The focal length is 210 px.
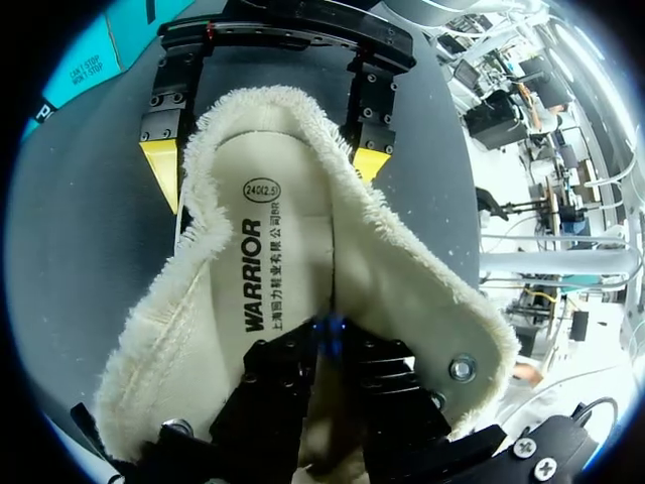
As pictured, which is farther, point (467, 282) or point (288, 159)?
point (467, 282)

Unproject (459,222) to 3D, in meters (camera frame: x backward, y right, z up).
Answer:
(-0.177, 0.126, 0.024)

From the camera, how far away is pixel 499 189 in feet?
5.80

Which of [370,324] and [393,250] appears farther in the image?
[370,324]

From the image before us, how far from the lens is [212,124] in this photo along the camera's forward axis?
0.06 meters

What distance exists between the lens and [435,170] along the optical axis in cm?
16.7

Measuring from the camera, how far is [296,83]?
4.68 inches

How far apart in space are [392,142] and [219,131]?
0.259 ft

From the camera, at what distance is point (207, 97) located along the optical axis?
0.10 metres

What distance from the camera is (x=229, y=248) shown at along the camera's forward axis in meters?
0.08

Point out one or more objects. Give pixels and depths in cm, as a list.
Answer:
- printed insole (273, 232): 9.0 cm

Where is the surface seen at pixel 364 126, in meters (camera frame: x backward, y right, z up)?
(-0.086, 0.017, 0.056)

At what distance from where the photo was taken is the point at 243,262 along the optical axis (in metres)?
0.09

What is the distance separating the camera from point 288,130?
3.45 inches

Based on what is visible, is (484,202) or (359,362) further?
(484,202)

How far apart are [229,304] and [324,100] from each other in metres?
0.14

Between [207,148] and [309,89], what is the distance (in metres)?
0.10

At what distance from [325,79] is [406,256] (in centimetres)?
15.0
